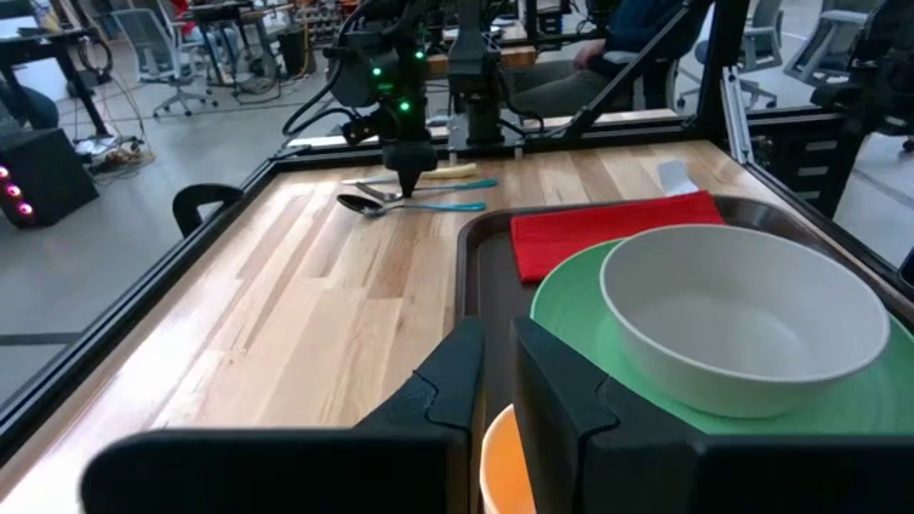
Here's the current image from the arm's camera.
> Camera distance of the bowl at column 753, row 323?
Approximately 0.368 m.
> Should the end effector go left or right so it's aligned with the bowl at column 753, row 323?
Right, judging by the image.
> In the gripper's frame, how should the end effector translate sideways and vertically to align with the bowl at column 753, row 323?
Move 0.224 m to the right and 0.117 m down.
